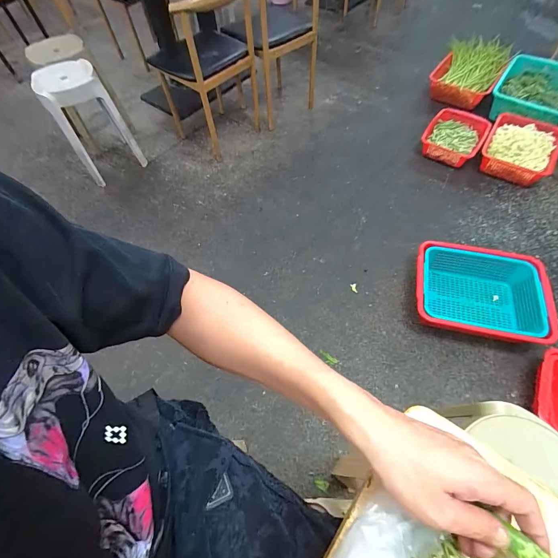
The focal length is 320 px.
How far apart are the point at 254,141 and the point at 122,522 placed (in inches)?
68.62

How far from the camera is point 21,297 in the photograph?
0.667ft

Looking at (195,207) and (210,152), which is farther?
(210,152)

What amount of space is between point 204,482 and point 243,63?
1619 millimetres

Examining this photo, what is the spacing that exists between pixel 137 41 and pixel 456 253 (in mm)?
2288

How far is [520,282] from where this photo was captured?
3.647 ft

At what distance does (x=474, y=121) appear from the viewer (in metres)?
1.626

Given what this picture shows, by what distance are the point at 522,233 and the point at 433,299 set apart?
0.563 metres

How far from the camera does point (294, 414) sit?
103.6 cm

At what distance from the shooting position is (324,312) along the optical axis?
3.955 ft

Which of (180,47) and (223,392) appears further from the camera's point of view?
(180,47)

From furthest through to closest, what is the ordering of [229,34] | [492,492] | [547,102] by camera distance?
1. [547,102]
2. [229,34]
3. [492,492]

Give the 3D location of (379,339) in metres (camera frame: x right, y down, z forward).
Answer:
(0.366, 0.218, 1.148)

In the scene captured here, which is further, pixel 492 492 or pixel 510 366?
pixel 510 366

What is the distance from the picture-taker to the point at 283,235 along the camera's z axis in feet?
4.680

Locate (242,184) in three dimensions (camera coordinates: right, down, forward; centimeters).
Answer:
(-18.5, -48.1, 159.9)

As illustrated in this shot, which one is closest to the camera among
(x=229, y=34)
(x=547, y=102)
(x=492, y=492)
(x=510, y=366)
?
(x=492, y=492)

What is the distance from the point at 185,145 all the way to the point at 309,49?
0.898 m

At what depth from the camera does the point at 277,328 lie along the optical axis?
304mm

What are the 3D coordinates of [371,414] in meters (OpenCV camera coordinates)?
(0.076, 0.111, 0.260)

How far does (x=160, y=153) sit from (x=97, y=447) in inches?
64.59

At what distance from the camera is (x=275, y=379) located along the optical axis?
0.983ft

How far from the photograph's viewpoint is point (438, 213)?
1.479 meters
